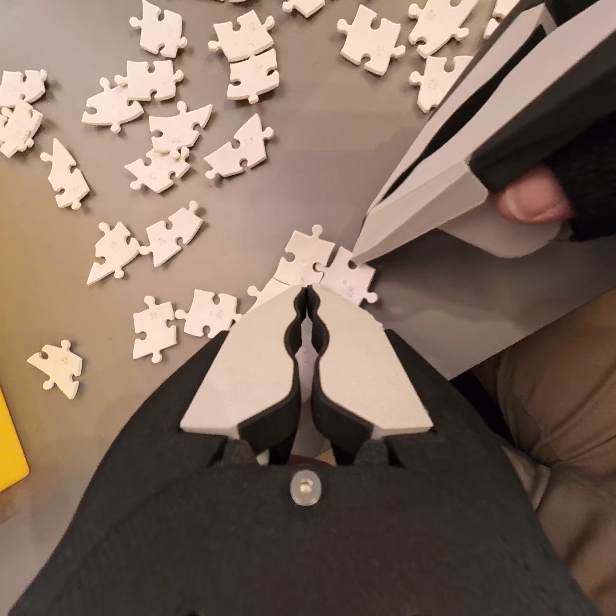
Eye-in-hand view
From the camera's viewpoint, the farther of the surface at x=489, y=136 and the surface at x=115, y=10 is the surface at x=115, y=10.
The range from the camera to the grey table at x=333, y=150 is 14.7cm.
The distance between the lens and the surface at x=4, y=43 is 18.0cm.
The surface at x=419, y=85 sits 14.0cm from the camera.
